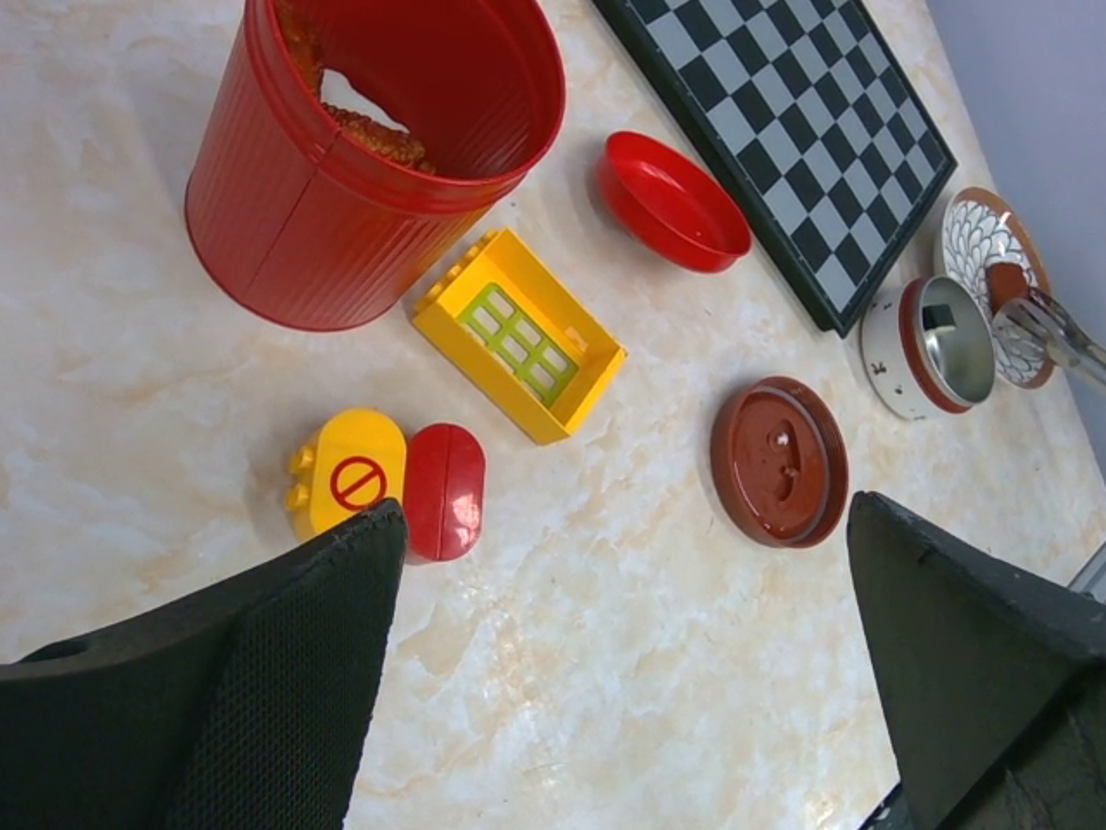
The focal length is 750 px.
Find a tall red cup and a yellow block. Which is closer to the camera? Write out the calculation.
Tall red cup: at (320, 225), depth ~ 26.0 cm
Yellow block: at (346, 467), depth ~ 31.5 cm
Comparison: 26.0 < 31.5
Closer to the camera: tall red cup
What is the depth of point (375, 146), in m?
0.29
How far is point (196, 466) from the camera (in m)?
0.31
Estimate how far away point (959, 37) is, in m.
0.89
